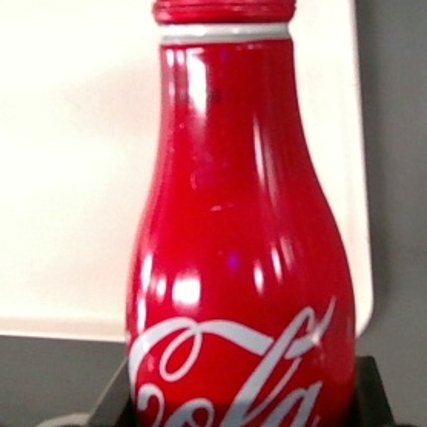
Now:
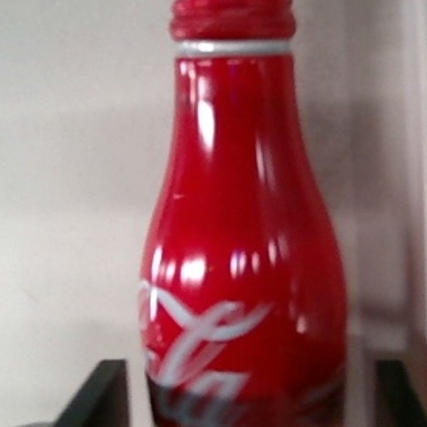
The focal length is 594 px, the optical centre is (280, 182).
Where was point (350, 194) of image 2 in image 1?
hidden
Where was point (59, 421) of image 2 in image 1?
on the gripper
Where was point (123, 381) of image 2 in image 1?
on the gripper
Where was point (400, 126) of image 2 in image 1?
out of view
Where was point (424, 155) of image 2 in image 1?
out of view
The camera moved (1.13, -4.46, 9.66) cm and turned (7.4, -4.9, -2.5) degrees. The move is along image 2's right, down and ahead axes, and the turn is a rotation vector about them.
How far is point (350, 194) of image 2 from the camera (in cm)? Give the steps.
Match in image 1: hidden, so can't triangulate
Depth by eye ≈ 17.2 cm
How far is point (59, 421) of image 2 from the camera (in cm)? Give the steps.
Match in image 1: it moves with the camera, so can't triangulate
Depth by eye ≈ 11.7 cm
